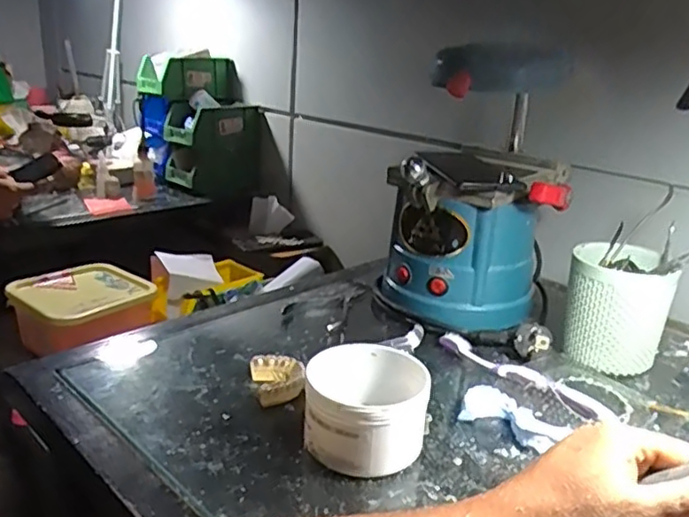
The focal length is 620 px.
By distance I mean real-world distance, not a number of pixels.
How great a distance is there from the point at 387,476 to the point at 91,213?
0.815 meters

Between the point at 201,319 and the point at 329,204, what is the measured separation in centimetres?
59.5

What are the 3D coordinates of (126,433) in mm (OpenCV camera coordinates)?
(-168, 135, 479)

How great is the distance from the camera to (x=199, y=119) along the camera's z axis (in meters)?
1.185

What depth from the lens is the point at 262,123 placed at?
1.269 metres

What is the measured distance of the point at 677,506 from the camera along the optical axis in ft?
0.986

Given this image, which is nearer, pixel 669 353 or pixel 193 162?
pixel 669 353

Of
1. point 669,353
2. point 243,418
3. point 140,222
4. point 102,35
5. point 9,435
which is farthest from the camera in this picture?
point 102,35

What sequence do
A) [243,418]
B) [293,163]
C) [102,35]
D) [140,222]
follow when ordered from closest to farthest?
[243,418]
[140,222]
[293,163]
[102,35]

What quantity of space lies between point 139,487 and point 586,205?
2.062 feet

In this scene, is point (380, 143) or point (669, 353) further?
point (380, 143)

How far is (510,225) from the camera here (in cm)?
64.8

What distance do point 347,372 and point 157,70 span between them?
92.7cm

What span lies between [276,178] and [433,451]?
3.251 feet

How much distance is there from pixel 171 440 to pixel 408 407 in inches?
7.13

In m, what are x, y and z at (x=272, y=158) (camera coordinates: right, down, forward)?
(-0.156, -0.215, 1.343)

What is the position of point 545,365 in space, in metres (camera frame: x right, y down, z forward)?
(0.190, 0.101, 0.586)

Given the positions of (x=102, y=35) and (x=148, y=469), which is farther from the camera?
(x=102, y=35)

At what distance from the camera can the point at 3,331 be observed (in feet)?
3.343

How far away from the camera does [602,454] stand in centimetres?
33.2

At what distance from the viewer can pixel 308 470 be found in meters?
0.451

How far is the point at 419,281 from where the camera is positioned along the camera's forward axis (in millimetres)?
670

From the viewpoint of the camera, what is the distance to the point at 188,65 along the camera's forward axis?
1250 mm
